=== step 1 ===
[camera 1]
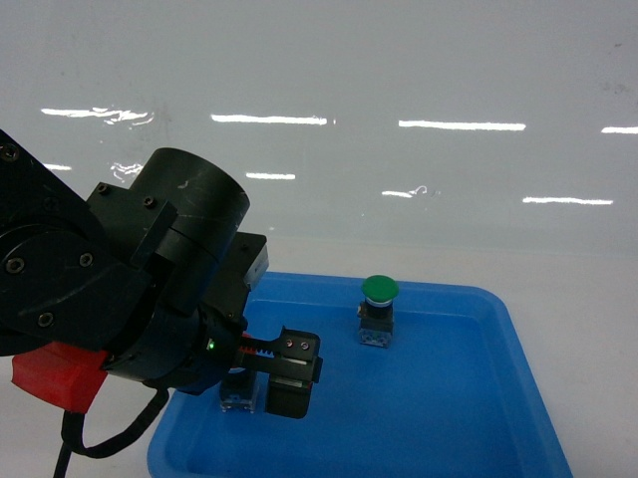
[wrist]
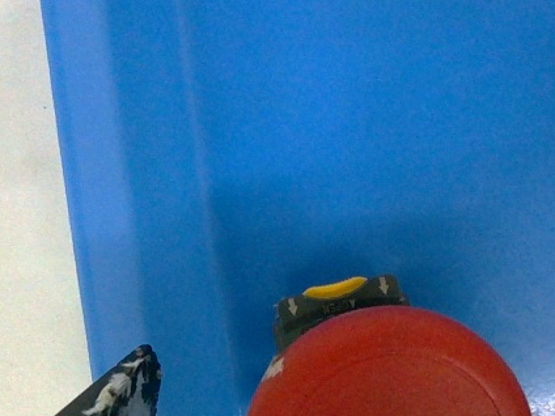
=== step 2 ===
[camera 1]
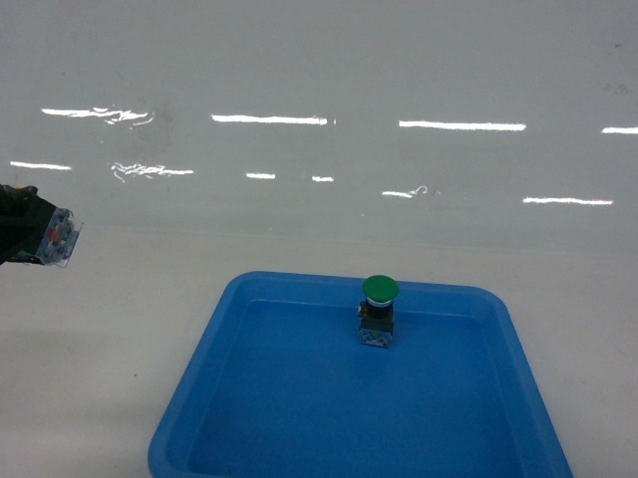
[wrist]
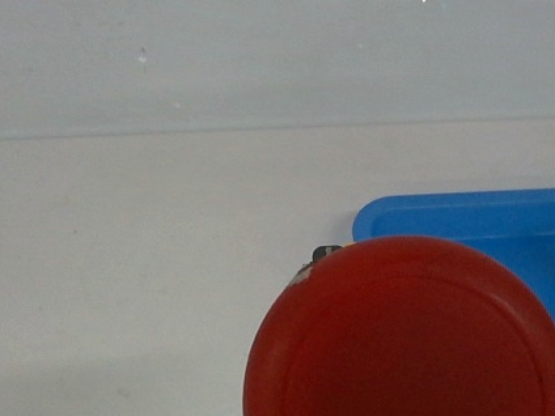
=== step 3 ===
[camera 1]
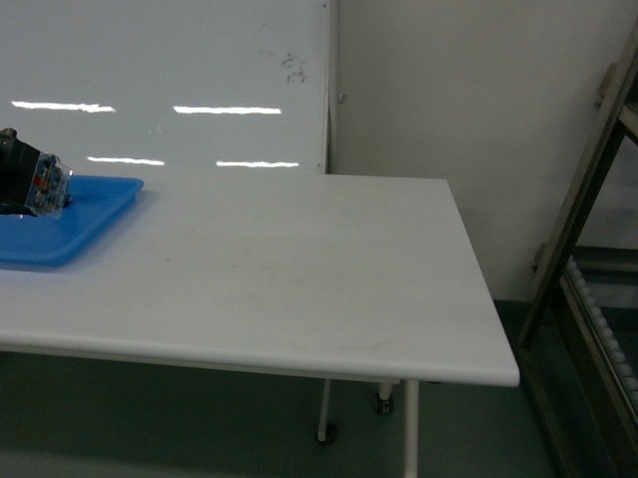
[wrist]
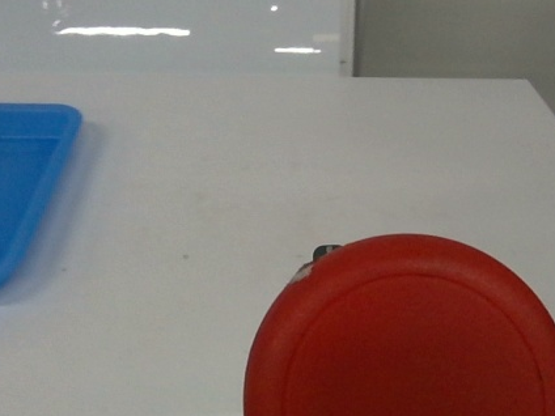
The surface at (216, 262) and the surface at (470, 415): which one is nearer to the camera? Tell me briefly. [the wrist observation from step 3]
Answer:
The surface at (470, 415) is closer.
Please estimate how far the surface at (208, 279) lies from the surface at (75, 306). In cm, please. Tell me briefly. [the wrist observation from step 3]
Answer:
Roughly 10.6 cm.
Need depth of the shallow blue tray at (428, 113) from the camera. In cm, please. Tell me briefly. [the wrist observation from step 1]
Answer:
It's roughly 14.1 cm from the lens.
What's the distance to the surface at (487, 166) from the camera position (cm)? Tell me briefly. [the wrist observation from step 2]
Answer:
It's 46.5 cm away.
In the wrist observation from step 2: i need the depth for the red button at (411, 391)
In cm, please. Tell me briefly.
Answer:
It's about 6.0 cm away.
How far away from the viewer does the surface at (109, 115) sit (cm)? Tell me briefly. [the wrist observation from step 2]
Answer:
I'd estimate 50.5 cm.
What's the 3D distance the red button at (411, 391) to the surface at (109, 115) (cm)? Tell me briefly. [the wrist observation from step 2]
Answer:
Estimated: 48.6 cm.
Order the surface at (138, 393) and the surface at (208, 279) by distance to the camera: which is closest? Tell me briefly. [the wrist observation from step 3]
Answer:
Going with the surface at (138, 393).
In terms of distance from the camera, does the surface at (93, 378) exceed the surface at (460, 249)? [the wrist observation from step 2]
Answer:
Yes.
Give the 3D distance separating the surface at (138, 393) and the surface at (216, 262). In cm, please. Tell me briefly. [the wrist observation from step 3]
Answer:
Roughly 13.4 cm.
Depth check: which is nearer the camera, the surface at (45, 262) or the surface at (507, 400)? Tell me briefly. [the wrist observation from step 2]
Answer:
The surface at (507, 400), I think.
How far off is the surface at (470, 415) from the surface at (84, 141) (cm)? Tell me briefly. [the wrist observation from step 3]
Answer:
Straight line: 60.6 cm.
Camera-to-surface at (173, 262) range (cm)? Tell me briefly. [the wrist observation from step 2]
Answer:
The camera is 40.4 cm from the surface at (173, 262).
